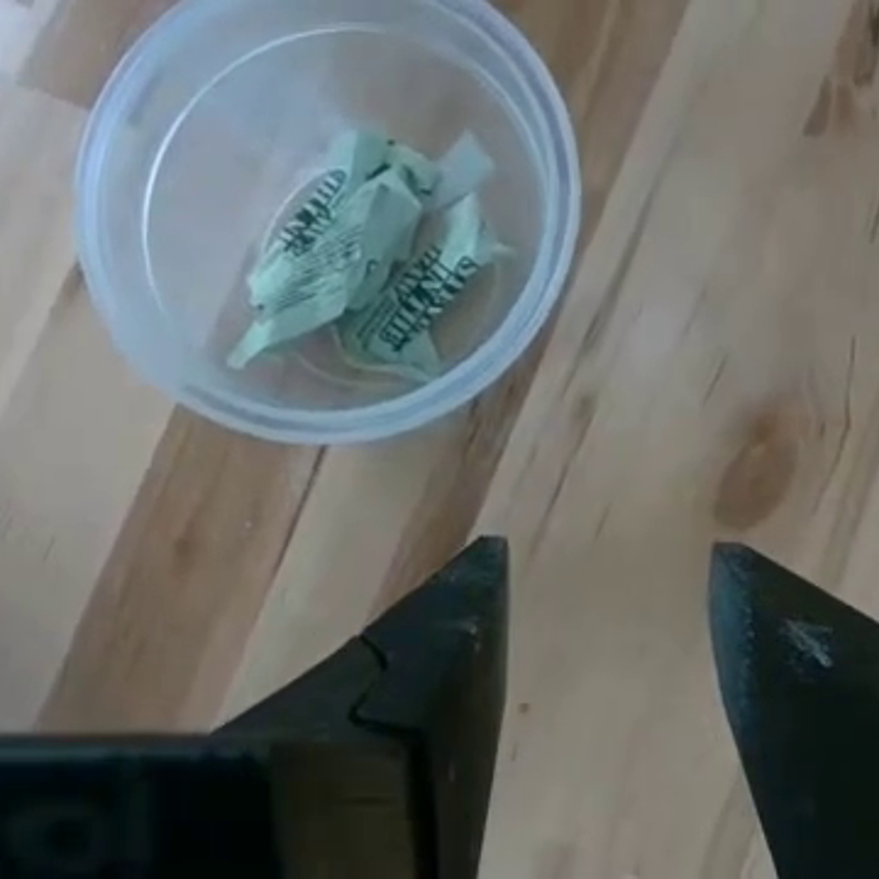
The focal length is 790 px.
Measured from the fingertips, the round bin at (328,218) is 0.146 m away.
